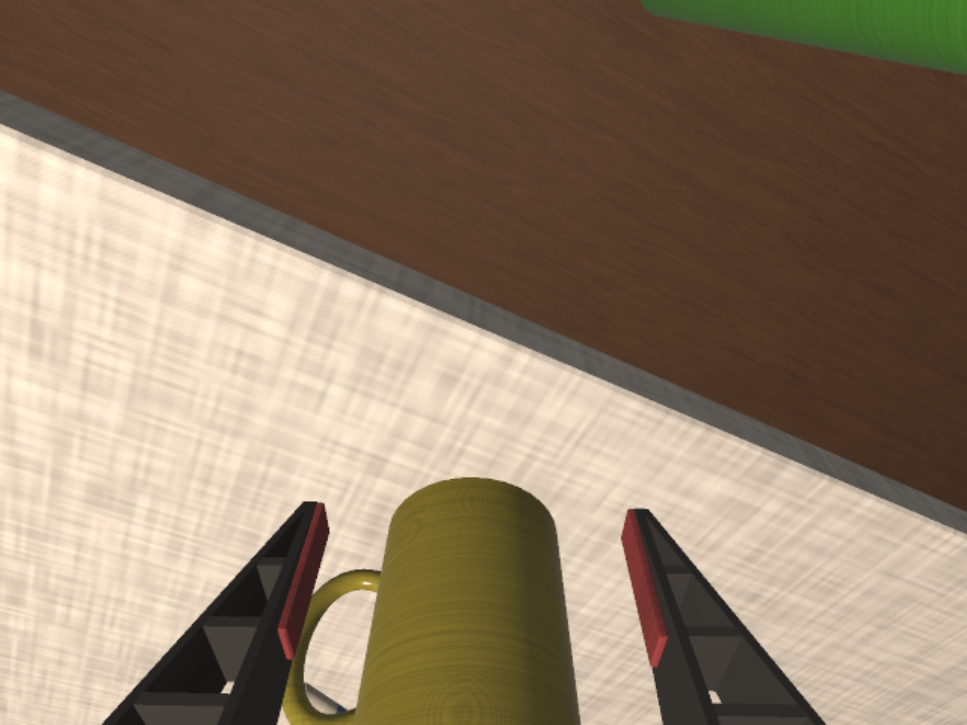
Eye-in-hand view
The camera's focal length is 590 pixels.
<question>Fingertips to the spot at column 615, row 555, what's the distance? Reply in plain English.</question>
<answer>Something like 221 mm.</answer>
<question>So is the spot at column 35, row 601 left of the fingers, or right of them? Reply in plain English.</question>
<answer>Left, no doubt.</answer>
<question>Q: how far are the fingertips from the mug? Reply in plain English.</question>
<answer>The mug is 122 mm away.</answer>
<question>What is the lateral distance, with direction, from the gripper tips to the spot at column 65, row 141? Reply in plain English.</question>
<answer>My estimate is 150 mm to the left.</answer>
